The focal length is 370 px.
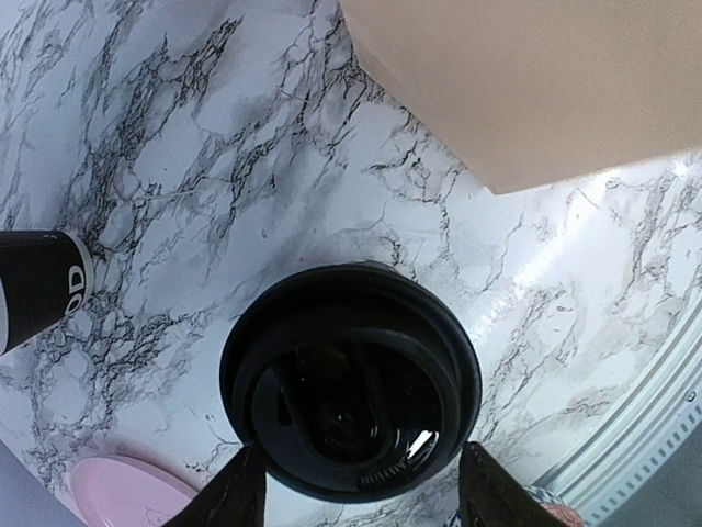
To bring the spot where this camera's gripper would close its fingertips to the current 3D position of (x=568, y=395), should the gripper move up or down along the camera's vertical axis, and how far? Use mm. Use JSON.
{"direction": "down", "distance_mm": 36}

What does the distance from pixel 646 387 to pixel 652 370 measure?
1.5 centimetres

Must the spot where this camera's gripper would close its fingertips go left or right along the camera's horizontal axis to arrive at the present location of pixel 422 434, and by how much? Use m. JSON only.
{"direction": "right", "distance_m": 0.019}

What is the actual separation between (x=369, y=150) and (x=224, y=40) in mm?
123

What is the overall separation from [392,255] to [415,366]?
12.1 centimetres

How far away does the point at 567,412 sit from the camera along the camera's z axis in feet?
0.754

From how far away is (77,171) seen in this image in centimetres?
21.9

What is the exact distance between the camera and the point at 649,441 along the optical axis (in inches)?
9.26

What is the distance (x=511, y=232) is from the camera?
0.688 ft

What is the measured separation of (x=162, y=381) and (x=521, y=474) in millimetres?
286

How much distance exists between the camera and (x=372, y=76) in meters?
0.186

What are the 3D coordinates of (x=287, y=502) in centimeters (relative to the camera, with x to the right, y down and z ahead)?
(-5.7, 18.8, 25.9)

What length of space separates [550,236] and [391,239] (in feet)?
0.328

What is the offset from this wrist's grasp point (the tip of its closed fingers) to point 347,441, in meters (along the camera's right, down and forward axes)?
(-0.004, -0.001, 0.012)

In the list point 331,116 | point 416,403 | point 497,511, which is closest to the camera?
point 497,511

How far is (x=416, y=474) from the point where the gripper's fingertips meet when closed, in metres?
0.026

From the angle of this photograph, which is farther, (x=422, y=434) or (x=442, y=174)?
(x=442, y=174)

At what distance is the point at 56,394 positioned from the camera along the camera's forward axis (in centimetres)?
26.0

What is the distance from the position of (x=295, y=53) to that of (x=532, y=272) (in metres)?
0.199

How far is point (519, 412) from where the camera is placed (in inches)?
9.11

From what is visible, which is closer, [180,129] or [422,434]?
[422,434]

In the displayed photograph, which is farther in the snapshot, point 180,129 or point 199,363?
point 199,363

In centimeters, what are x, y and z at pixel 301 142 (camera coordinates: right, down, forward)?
(-3.3, -7.6, 20.8)

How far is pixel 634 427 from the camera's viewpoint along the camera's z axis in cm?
23.3

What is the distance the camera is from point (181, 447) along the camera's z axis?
256mm

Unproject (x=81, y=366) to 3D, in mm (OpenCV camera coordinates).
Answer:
(-237, 81, 250)

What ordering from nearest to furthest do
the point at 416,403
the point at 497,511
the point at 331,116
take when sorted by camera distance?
the point at 497,511, the point at 416,403, the point at 331,116
